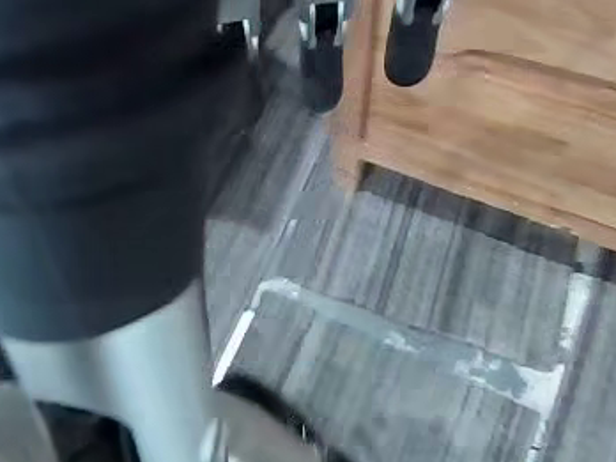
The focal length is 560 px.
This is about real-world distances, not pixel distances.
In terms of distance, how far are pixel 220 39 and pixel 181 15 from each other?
0.020 metres

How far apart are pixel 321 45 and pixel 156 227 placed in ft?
0.325

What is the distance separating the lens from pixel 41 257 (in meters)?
0.094

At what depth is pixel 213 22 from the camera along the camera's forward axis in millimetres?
82

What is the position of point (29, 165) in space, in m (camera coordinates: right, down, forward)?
(-0.040, -0.009, 0.075)

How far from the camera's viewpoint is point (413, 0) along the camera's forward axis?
16.0 cm

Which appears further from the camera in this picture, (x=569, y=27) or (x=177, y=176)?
(x=569, y=27)

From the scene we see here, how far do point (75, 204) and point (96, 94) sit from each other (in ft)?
0.090

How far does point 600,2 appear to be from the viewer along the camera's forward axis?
411 mm

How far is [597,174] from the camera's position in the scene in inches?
22.28

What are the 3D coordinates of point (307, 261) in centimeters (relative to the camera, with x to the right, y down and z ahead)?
(-0.2, 4.0, 75.0)

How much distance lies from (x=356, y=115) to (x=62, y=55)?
59.1 cm

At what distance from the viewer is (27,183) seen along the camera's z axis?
80 millimetres

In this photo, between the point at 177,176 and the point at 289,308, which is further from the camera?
the point at 289,308

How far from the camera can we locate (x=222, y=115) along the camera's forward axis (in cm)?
9.6

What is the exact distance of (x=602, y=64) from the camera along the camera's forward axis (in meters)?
0.455

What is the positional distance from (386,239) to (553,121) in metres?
0.276

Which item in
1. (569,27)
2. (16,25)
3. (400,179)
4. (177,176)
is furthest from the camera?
(400,179)

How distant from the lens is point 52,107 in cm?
6.5

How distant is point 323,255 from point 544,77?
352 millimetres

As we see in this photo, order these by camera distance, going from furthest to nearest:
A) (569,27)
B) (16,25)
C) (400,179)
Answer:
(400,179) > (569,27) > (16,25)

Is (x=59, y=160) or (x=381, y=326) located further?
(x=381, y=326)

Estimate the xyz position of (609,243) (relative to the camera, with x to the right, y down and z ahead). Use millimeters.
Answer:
(321, 14, 656)
